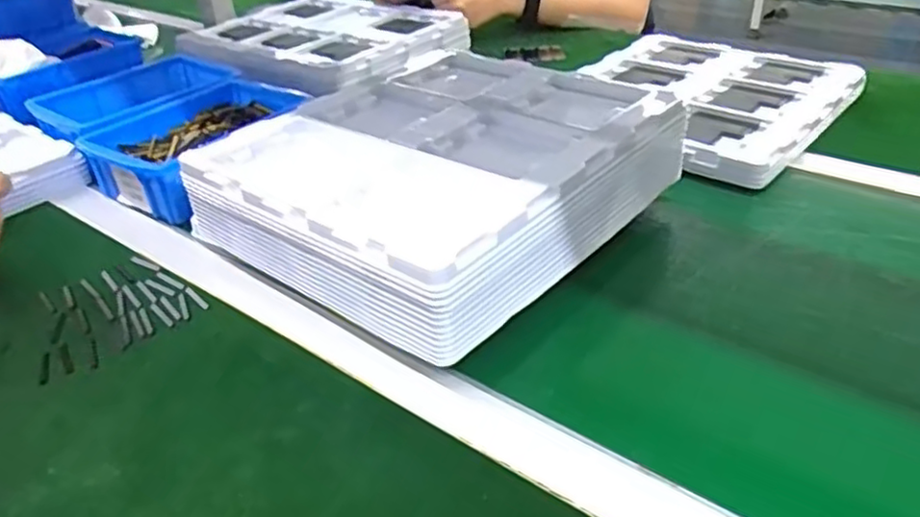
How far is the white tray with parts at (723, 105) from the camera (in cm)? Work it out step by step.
Opposite edges: (577, 71), (843, 113)
True size ≈ 30.5 cm
Size in the image = √((843 − 577)² + (113 − 71)²) = 269 px
Focal length ≈ 700 px
Depth = focal length × true size / size in the image = 700 × 30.5 / 269 = 79.4 cm
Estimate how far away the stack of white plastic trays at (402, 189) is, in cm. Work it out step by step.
Opposite edges: (212, 244), (672, 93)
True size ≈ 40.4 cm
Size in the image = √((672 − 212)² + (244 − 93)²) = 484 px
Depth = focal length × true size / size in the image = 700 × 40.4 / 484 = 58.4 cm
